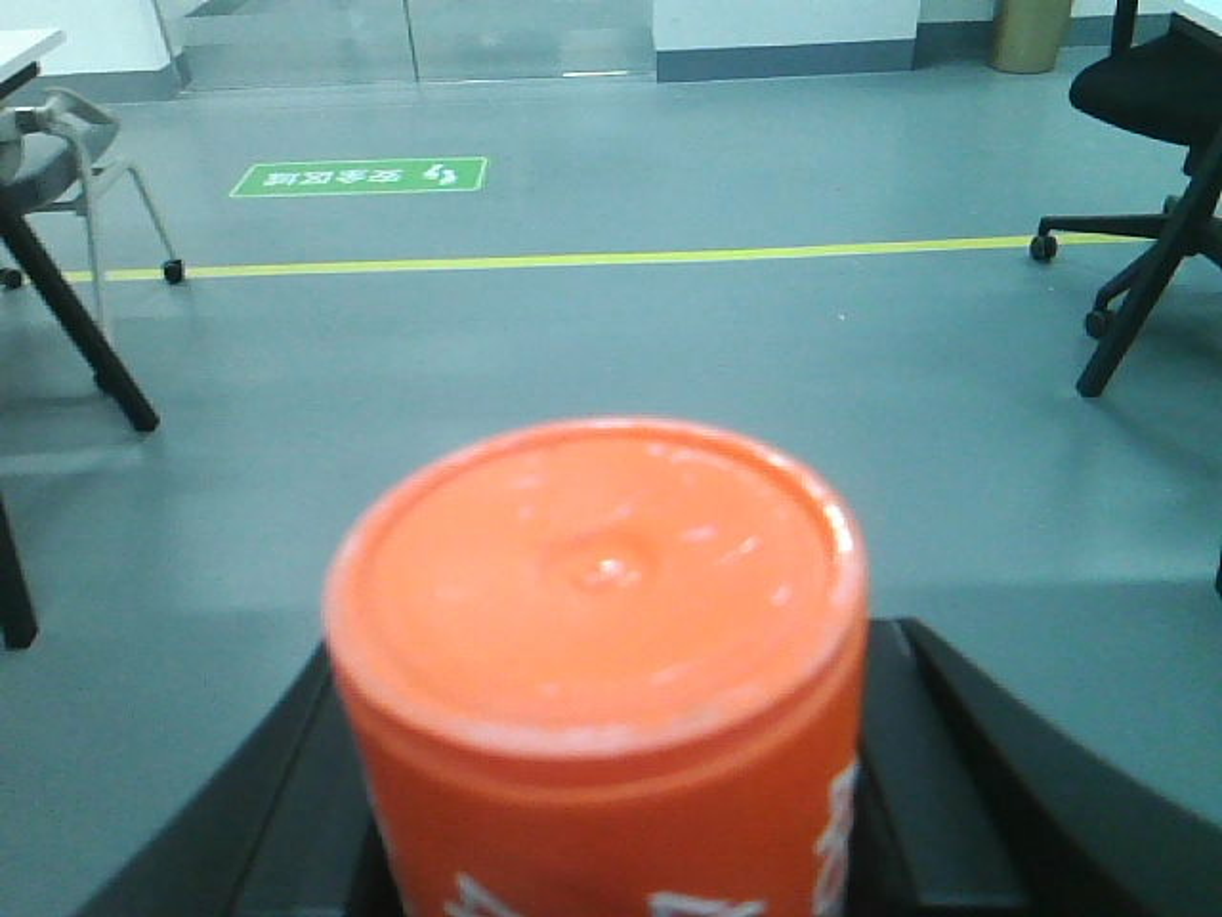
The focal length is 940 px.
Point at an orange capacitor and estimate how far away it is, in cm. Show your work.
Pixel: (596, 574)
Edge pixels: (333, 667), (863, 667)
Apparent size = 863 − 333 = 530 px
Actual size ≈ 4.2 cm
Depth = focal length × actual size / apparent size = 940 × 4.2 / 530 = 7.4 cm
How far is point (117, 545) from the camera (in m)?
1.579
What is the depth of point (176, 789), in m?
1.201
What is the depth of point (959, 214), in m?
2.444
